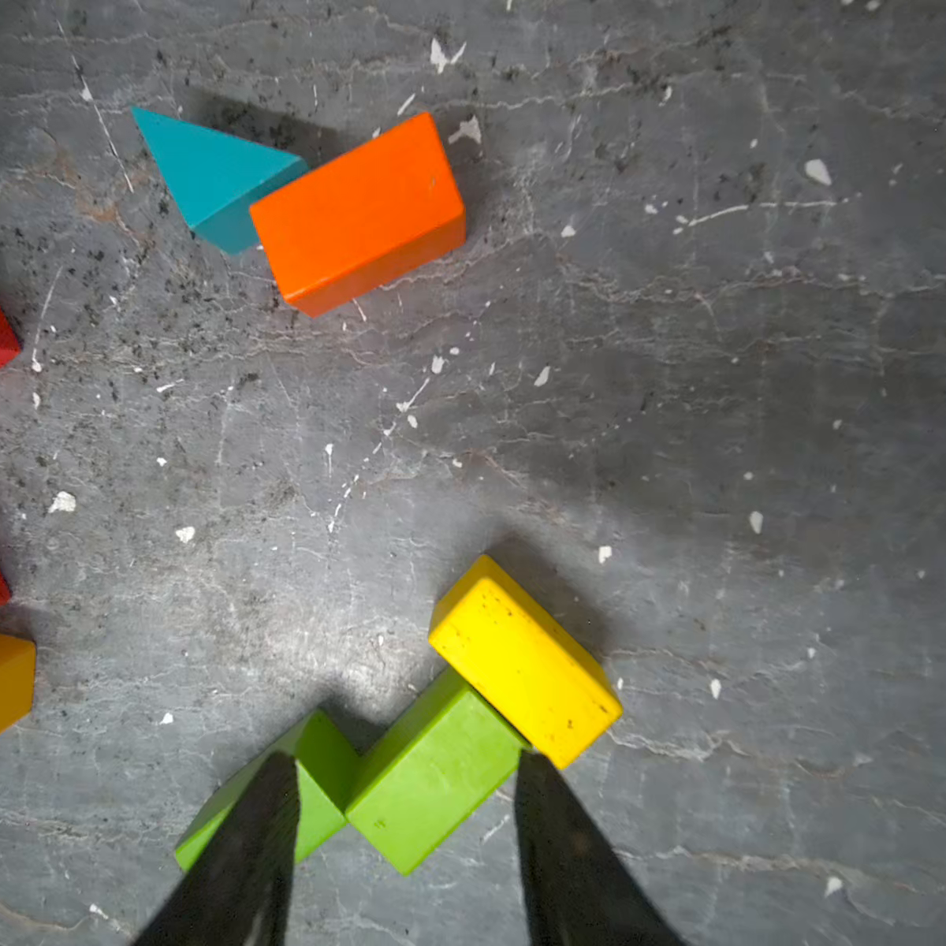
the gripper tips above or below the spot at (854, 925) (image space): above
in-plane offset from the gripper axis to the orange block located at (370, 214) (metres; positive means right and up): (-0.015, 0.082)
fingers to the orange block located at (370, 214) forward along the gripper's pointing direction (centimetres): 10.7
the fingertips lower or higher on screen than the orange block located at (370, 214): lower
